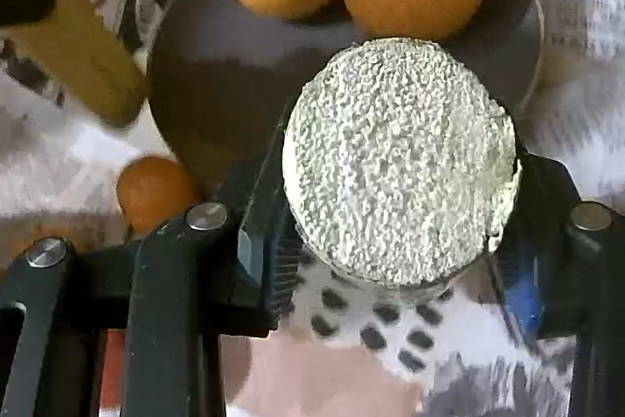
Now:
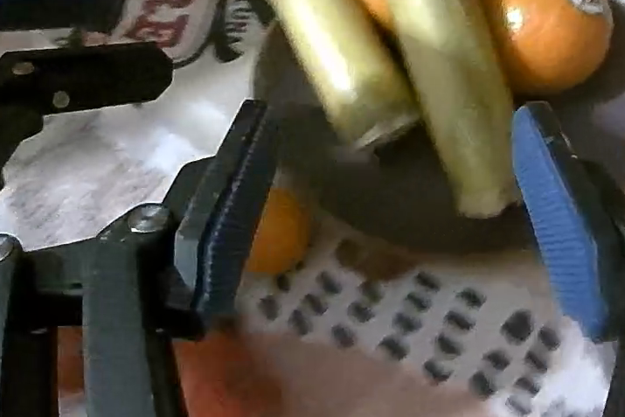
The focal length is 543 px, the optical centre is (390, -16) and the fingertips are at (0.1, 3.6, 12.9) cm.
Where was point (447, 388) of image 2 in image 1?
[338, 343]
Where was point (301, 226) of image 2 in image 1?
[178, 186]
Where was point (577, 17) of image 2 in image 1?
out of view
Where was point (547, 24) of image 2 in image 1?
out of view
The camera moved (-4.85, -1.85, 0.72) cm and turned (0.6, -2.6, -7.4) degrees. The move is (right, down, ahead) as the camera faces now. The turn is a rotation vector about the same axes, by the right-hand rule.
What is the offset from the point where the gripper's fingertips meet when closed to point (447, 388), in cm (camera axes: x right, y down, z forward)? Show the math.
Match in image 1: (338, 343)
Lens distortion: too large to triangulate
Depth ≈ 15.5 cm
Right of the camera ≈ 2.1 cm
Down from the camera ≈ 14.6 cm
From the fingertips = (right, down, depth) - fingertips = (2.1, 14.6, 15.5) - (0.1, 3.6, 12.9) = (2.0, 11.0, 2.6) cm
Would the fingertips close on that exact spot? no
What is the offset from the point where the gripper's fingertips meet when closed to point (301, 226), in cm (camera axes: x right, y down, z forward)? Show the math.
Match in image 1: (178, 186)
Lens distortion: too large to triangulate
Depth ≈ 19.0 cm
Right of the camera ≈ -3.4 cm
Down from the camera ≈ 9.3 cm
From the fingertips = (right, down, depth) - fingertips = (-3.4, 9.3, 19.0) - (0.1, 3.6, 12.9) = (-3.5, 5.7, 6.1) cm
Would the fingertips close on that exact spot? no
